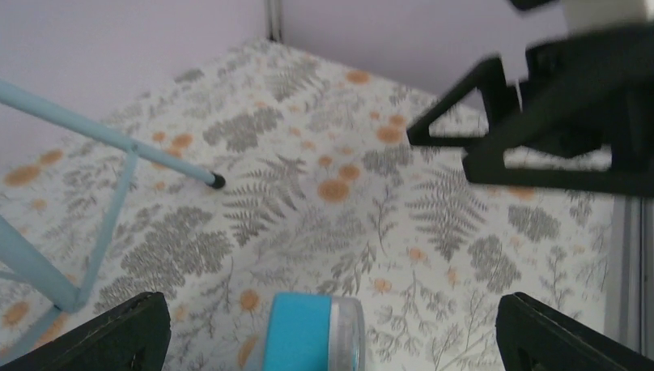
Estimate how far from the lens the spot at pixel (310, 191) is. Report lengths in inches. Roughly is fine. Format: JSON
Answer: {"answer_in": 18}
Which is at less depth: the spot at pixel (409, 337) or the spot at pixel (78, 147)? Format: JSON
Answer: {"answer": "spot at pixel (409, 337)"}
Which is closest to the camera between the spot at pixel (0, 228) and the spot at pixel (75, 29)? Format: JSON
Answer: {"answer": "spot at pixel (0, 228)"}
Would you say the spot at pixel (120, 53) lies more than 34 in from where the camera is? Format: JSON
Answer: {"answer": false}
